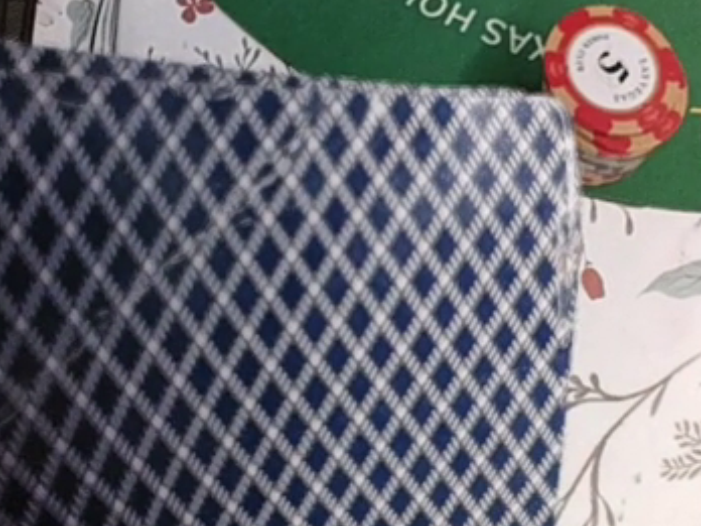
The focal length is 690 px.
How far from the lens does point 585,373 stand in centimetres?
20.3

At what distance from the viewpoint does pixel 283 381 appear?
0.056 meters

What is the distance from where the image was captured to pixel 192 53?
23.8 cm

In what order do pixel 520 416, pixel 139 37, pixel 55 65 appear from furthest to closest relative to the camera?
pixel 139 37
pixel 520 416
pixel 55 65

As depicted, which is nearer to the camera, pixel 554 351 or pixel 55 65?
pixel 55 65

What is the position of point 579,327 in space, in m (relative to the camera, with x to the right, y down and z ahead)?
(0.071, 0.021, 0.207)

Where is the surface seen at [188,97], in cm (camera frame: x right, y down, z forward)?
(-1.2, -1.2, 5.0)

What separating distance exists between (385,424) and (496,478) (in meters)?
0.015

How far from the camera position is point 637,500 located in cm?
19.3

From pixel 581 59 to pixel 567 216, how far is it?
0.126m

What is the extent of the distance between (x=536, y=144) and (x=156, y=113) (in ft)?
0.121

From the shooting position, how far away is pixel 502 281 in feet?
0.213

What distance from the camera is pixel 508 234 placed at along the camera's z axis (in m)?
0.065

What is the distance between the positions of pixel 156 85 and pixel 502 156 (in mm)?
33

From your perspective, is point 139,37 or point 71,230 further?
point 139,37

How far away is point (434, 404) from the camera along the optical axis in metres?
0.063

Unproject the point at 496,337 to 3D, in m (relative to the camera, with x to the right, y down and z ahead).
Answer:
(0.014, 0.007, 0.065)

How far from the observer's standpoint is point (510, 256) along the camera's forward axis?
0.214 ft

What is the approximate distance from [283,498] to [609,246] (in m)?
0.179

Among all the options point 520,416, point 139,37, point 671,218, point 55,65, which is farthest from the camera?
point 139,37

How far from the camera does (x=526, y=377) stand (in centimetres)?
6.7
